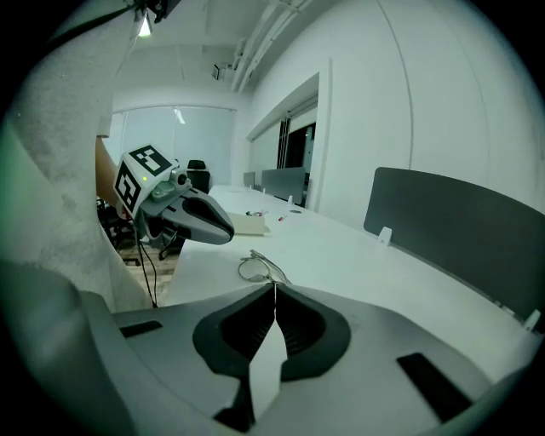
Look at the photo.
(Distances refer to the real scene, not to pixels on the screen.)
Point 249,295 and point 259,179 sit about 224 cm from each other.
The distance from the camera to point 215,167 is 241 cm.
Point 249,295 lies at roughly 8 cm from the camera.
From where the picture was taken, point 351,255 is about 30 cm away.
In this image, the depth of point 259,179 is roughly 217 cm.
